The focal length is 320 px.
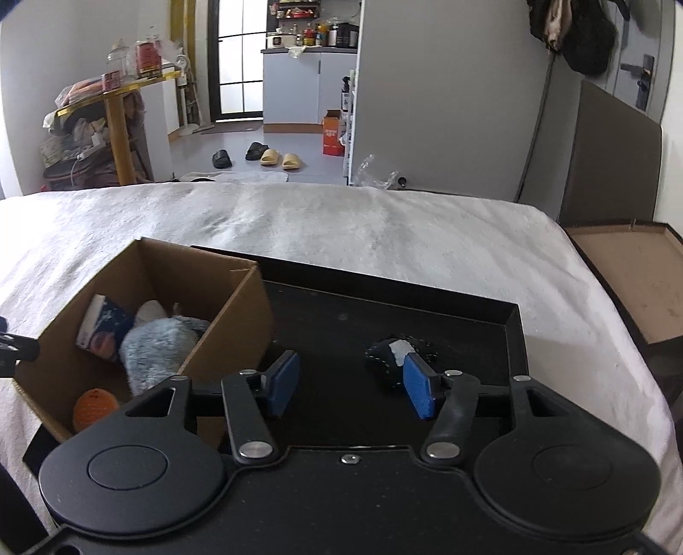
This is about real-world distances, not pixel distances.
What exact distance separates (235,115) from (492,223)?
2903 millimetres

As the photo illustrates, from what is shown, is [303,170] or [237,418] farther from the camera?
[303,170]

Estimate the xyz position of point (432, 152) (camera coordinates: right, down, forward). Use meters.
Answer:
(0.370, -0.585, 1.326)

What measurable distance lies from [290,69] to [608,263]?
2.37m

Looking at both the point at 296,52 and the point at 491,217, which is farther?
the point at 296,52

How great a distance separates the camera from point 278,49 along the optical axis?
1.85 metres

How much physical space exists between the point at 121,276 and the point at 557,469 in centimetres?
31.7

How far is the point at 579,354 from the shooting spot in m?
0.28

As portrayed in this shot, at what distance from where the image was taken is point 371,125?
4.135 ft

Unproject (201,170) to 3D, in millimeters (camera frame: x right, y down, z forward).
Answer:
(-909, -678, 1701)

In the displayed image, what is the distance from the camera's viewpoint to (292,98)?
7.009ft

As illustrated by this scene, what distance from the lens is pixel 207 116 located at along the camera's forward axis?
252.6 cm

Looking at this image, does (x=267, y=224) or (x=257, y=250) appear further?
(x=267, y=224)

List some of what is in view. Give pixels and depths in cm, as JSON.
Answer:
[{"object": "box", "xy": [239, 308], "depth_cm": 20.6}, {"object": "black tray", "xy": [470, 316], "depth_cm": 31.7}, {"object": "yellow table", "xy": [115, 124], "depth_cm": 76.9}]

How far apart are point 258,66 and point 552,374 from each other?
303.8cm

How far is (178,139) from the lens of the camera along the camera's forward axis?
2.26 metres

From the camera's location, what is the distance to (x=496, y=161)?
1.33 m

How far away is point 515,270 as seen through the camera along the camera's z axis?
39.9 centimetres
